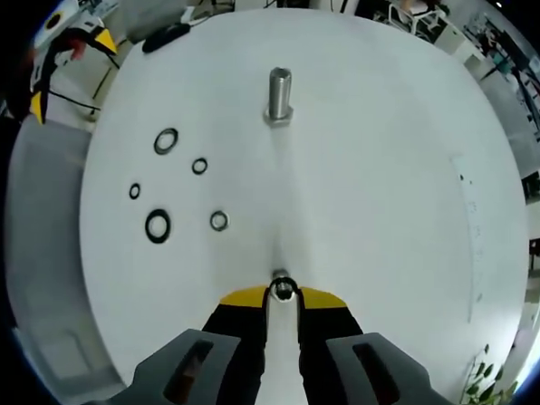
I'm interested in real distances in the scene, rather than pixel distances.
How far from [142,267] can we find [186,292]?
0.056 meters

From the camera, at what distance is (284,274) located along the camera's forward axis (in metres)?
0.163

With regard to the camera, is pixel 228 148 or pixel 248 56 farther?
pixel 248 56

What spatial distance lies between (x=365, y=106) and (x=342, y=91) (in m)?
0.035

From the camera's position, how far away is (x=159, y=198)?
178 mm

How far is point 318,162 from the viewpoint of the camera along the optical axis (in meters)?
0.186

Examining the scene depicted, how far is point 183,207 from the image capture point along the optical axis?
0.176 metres

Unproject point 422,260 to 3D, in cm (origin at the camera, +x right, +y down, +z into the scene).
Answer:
(17.6, 6.7, 16.3)

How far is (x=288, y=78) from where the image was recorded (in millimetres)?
133

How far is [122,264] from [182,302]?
86 mm

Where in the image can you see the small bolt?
(283, 291)

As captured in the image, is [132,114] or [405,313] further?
[132,114]

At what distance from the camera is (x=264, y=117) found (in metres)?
0.197

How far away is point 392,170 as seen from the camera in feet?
0.609

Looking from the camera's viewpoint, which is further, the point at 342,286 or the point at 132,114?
the point at 132,114

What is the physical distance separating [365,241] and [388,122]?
0.518 ft

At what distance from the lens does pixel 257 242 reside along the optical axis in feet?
0.555

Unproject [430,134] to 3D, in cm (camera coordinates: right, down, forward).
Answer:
(24.1, -10.5, 20.1)
